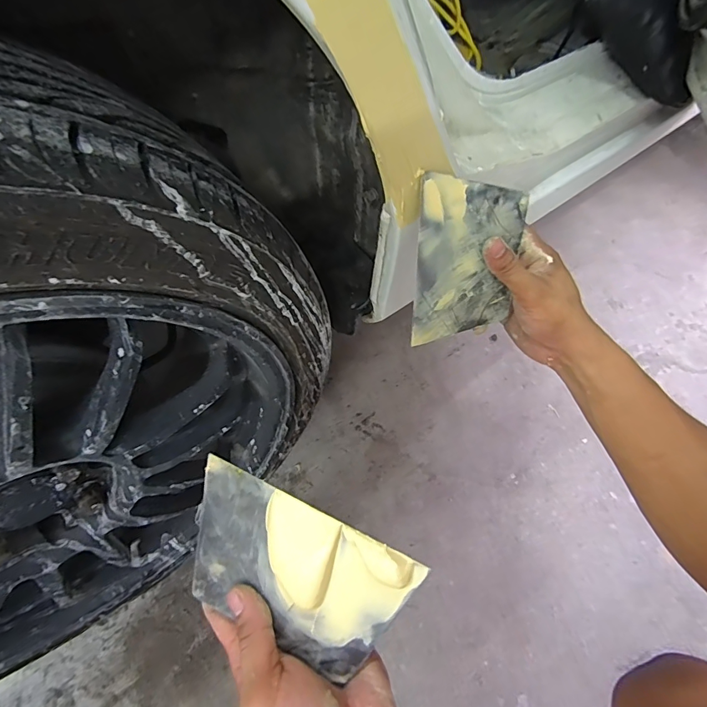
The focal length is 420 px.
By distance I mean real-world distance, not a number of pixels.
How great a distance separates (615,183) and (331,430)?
3.444 ft

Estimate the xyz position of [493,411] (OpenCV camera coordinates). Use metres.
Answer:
(0.248, 0.103, 0.742)

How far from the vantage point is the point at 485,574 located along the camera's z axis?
60.5 cm

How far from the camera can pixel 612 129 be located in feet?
1.968

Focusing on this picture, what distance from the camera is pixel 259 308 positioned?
305mm

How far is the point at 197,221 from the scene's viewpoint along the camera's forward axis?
235mm

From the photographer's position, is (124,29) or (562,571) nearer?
(124,29)

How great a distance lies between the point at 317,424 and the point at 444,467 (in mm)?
222

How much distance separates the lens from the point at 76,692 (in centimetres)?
50.9

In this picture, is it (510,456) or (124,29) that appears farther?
(510,456)

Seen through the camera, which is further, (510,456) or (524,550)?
(510,456)

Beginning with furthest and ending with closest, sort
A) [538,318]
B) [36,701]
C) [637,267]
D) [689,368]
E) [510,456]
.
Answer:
[637,267], [689,368], [510,456], [36,701], [538,318]

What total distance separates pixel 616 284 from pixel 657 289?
0.089 meters

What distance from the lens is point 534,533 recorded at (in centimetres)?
63.3

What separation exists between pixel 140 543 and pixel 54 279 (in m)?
0.442

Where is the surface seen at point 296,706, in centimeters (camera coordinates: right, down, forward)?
(-3.0, 18.7, 22.2)

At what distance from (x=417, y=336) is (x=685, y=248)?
3.229ft

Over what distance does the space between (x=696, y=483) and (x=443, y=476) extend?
0.390 m

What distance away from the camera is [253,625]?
0.248m

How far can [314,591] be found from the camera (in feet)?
0.801

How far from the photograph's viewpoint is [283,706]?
8.68 inches

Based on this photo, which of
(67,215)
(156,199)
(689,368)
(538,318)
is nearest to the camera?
(67,215)

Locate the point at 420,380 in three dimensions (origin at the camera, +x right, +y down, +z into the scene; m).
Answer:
(0.123, 0.050, 0.772)
